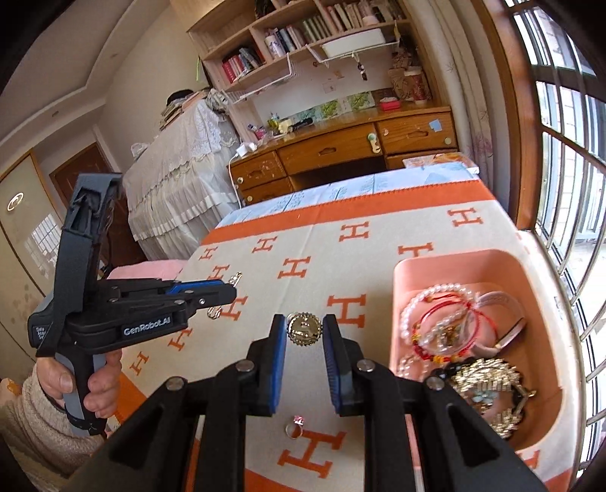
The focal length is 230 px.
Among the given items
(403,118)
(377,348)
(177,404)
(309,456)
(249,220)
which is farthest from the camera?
(403,118)

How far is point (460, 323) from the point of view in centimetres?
15.6

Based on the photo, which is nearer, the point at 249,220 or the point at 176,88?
the point at 249,220

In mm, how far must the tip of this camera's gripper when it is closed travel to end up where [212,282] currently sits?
114

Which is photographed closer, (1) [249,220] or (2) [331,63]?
(1) [249,220]

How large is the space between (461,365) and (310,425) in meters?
0.133

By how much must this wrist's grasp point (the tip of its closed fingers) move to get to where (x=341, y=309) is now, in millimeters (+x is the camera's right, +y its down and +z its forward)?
(41, 17, 122)

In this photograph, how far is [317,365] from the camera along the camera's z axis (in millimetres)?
209

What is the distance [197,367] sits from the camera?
0.262 metres

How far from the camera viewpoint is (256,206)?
24.87 inches

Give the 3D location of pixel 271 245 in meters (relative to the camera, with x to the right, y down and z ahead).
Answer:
(-0.059, -0.029, 0.421)

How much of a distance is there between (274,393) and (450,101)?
1.033 metres

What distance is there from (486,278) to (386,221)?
0.601ft

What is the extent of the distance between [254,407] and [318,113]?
5.290 ft

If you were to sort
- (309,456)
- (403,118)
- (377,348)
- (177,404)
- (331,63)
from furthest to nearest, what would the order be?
1. (331,63)
2. (403,118)
3. (377,348)
4. (309,456)
5. (177,404)

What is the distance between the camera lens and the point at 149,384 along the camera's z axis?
0.861 feet

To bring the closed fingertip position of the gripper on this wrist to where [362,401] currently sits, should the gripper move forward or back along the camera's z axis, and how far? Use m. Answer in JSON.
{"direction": "back", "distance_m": 0.063}

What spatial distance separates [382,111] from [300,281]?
964 millimetres

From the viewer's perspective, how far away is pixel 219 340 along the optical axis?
28.6 centimetres

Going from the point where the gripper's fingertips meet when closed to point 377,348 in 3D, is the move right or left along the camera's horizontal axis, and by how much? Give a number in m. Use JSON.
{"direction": "right", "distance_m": 0.068}

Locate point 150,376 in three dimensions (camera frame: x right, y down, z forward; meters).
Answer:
(-0.245, 0.185, 0.277)

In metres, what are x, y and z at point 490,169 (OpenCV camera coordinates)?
(0.783, -0.384, 0.679)

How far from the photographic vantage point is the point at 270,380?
2.91 inches

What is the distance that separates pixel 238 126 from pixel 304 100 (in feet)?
1.542

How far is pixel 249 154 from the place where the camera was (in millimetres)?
1150

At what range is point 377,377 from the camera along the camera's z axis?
71 millimetres

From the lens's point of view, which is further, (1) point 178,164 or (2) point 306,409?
(1) point 178,164
